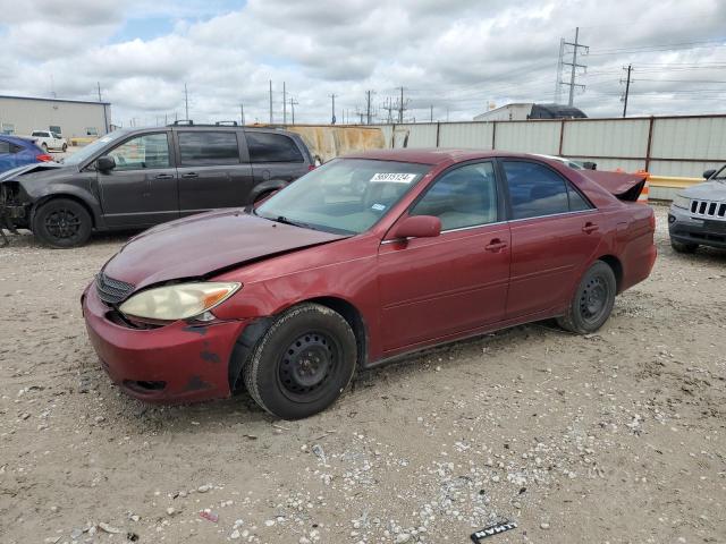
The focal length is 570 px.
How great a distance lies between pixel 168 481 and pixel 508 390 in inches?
86.2

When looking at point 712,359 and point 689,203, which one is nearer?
point 712,359

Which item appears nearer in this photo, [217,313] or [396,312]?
[217,313]

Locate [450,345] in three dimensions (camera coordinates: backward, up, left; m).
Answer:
(-4.57, -0.58, -0.70)

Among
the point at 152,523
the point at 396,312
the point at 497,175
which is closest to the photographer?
the point at 152,523

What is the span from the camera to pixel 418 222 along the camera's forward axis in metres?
3.45

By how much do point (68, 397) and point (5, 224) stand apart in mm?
5744

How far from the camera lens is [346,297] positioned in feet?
10.9

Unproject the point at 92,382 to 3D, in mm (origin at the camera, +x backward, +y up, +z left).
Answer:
(-3754, -724, 1770)

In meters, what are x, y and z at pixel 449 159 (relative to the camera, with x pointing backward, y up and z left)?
(-3.97, 0.78, -0.60)

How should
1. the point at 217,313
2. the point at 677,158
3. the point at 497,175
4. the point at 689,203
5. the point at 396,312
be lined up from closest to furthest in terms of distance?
the point at 217,313
the point at 396,312
the point at 497,175
the point at 689,203
the point at 677,158

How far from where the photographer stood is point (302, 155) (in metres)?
9.40

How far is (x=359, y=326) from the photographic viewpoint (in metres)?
3.46

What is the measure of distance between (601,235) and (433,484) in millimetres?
2815

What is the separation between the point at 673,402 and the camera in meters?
3.71

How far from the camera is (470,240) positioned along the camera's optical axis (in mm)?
3857

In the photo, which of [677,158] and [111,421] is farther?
[677,158]

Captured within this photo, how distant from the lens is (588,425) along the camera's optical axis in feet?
11.1

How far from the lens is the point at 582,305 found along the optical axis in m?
4.78

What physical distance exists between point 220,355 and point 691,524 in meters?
2.35

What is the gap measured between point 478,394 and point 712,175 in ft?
23.7

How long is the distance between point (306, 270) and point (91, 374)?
1810 millimetres

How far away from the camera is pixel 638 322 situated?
5285mm
